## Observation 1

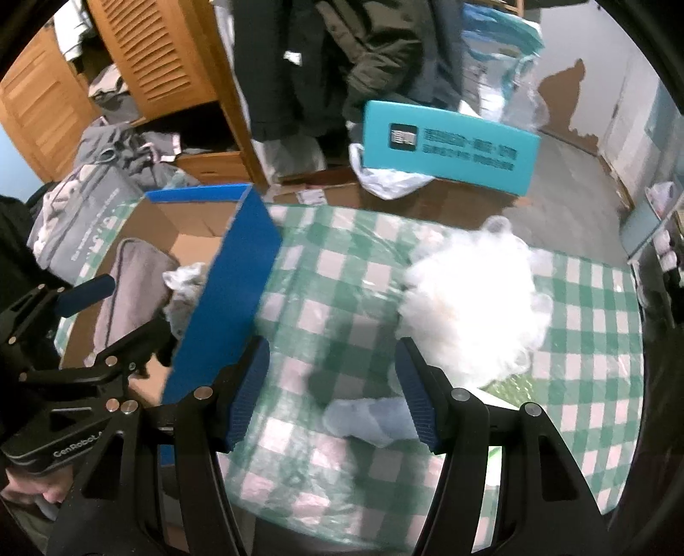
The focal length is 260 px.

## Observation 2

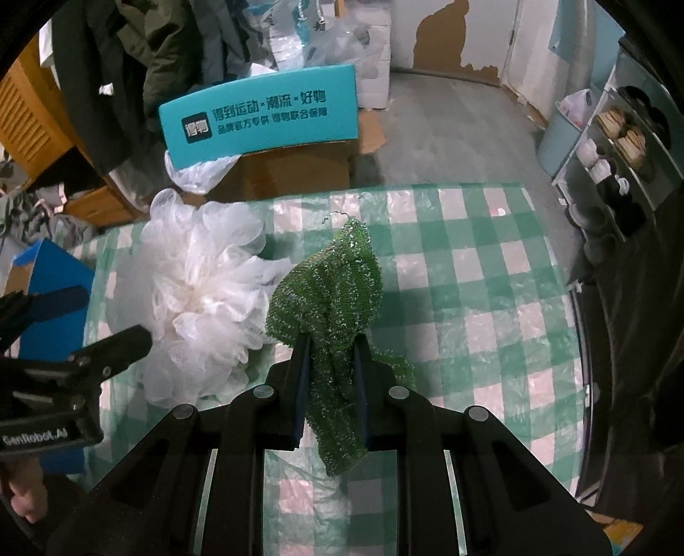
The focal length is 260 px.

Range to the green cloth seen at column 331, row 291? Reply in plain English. It's 12.4 centimeters away.
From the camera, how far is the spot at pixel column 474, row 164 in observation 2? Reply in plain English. 78.4 centimeters, roughly.
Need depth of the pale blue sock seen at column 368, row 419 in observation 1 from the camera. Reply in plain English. 21.1 centimeters or so.
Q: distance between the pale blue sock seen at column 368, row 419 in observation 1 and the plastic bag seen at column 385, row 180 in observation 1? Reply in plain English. About 41.6 centimeters apart.
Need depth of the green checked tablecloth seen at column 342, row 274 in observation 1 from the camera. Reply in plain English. Roughly 31.8 centimeters.
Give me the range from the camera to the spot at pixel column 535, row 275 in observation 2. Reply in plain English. Estimated at 21.8 centimeters.
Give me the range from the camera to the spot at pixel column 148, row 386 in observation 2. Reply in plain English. 14.7 centimeters or so.
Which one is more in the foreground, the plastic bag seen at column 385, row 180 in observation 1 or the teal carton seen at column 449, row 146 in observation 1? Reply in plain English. The teal carton is closer to the camera.
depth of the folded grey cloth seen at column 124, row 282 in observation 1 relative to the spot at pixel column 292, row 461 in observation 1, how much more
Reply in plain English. 6.5 centimeters.
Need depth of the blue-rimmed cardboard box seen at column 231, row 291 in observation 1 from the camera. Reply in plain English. I'd say 25.6 centimeters.
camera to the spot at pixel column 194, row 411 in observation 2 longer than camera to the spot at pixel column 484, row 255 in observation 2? No
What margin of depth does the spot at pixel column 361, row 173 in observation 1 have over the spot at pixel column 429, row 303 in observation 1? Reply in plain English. My estimate is 28.5 centimeters.
